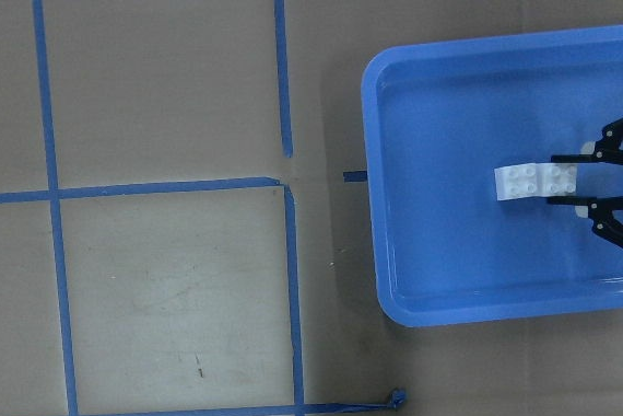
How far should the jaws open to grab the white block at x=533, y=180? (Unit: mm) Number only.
32

